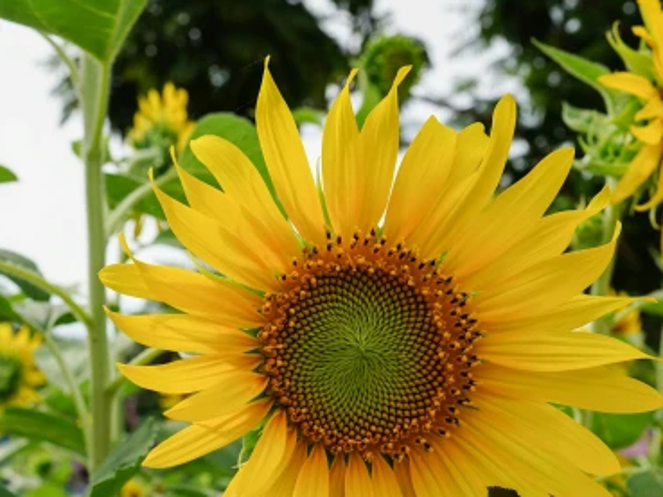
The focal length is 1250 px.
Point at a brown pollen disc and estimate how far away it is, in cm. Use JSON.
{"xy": [367, 348], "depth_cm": 43.3}
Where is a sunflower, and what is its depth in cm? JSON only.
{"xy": [381, 340], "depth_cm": 43.7}
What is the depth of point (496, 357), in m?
0.417
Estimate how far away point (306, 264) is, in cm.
41.5
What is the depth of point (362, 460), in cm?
42.2
